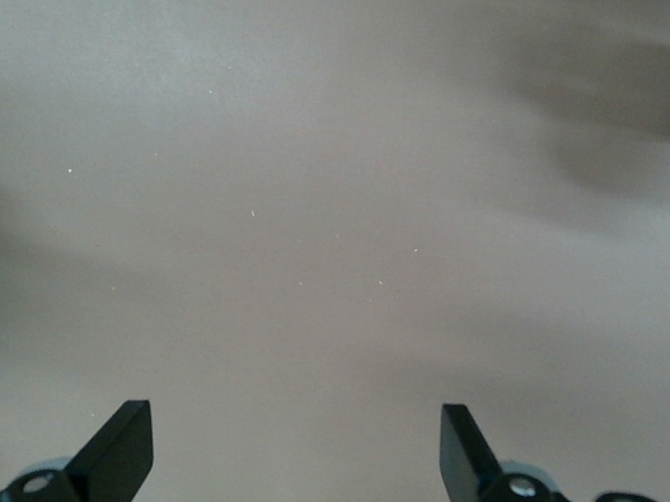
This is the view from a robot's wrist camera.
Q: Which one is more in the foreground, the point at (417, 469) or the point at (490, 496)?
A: the point at (490, 496)
